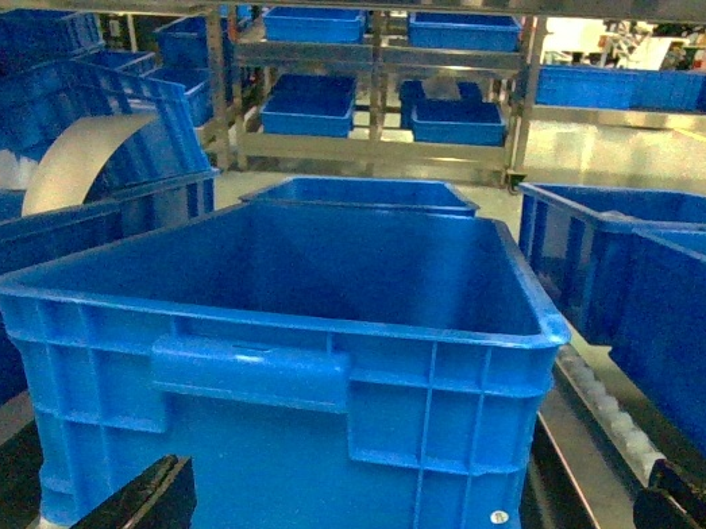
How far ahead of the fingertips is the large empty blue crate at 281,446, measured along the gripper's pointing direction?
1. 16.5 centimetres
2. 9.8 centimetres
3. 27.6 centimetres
1
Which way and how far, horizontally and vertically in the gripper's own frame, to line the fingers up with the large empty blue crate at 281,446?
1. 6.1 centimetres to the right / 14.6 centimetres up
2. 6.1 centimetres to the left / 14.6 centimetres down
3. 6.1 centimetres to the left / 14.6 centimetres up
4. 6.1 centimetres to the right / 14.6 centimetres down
2
